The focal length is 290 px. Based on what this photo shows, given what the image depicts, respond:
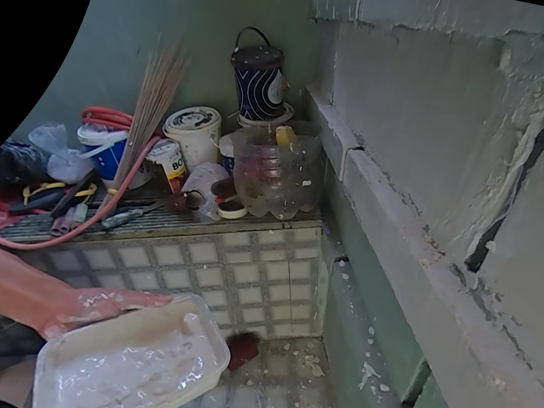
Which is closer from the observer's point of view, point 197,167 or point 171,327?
point 171,327

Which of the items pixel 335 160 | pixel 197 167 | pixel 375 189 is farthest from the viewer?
pixel 197 167

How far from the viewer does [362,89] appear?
0.62m

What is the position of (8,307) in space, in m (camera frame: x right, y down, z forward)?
(-0.287, 0.112, 0.319)

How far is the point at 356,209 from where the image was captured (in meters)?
0.49

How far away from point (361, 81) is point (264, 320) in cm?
80.3

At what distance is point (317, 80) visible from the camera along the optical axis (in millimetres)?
854

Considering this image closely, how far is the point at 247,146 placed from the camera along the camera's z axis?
2.232ft

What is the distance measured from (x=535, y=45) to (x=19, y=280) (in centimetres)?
50.0

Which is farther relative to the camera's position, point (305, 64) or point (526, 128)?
point (305, 64)

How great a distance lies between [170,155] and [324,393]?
0.88m

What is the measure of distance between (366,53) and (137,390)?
0.58 m

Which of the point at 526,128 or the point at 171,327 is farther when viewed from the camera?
the point at 171,327

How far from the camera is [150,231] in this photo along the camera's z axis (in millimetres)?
795

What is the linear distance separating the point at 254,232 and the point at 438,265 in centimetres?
55.0

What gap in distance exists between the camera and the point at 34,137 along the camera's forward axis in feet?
2.65

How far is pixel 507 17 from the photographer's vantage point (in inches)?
7.07

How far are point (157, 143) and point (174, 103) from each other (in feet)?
0.70

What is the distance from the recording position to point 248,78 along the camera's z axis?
820 millimetres

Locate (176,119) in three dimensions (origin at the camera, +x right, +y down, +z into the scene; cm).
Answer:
(-29.9, -26.7, 92.2)

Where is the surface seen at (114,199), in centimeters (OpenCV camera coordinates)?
(-45.3, -1.3, 84.7)

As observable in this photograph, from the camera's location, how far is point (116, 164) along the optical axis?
90.3 cm

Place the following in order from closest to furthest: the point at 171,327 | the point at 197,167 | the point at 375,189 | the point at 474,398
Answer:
1. the point at 474,398
2. the point at 171,327
3. the point at 375,189
4. the point at 197,167
